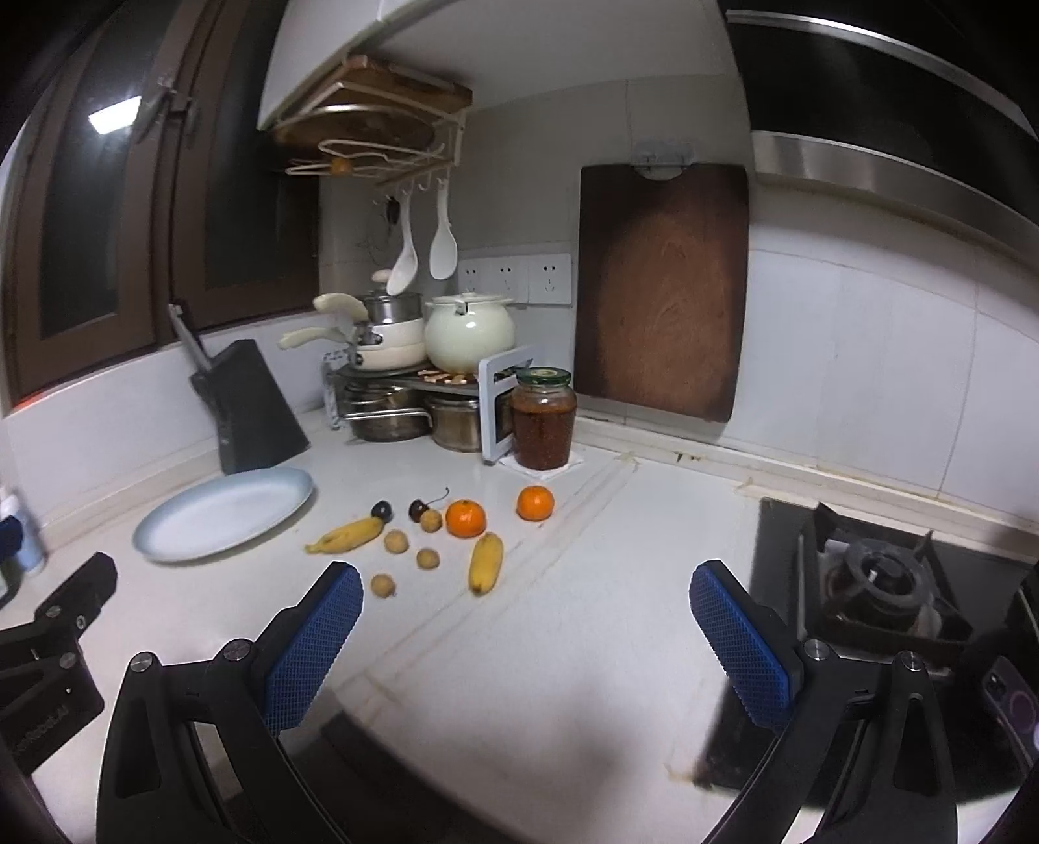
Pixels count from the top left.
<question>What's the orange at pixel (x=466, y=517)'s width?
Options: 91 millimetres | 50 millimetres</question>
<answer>50 millimetres</answer>
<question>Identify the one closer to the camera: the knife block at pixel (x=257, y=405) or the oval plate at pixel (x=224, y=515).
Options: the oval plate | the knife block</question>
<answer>the oval plate</answer>
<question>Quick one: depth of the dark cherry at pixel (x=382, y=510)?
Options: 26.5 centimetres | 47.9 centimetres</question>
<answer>47.9 centimetres</answer>
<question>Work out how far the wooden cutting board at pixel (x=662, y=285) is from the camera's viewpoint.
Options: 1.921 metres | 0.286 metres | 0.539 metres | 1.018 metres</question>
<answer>0.539 metres</answer>
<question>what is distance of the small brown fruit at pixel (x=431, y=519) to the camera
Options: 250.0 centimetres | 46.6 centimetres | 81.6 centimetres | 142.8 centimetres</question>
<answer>46.6 centimetres</answer>
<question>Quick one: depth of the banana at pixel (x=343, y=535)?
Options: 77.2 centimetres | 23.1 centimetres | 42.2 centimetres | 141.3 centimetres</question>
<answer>42.2 centimetres</answer>
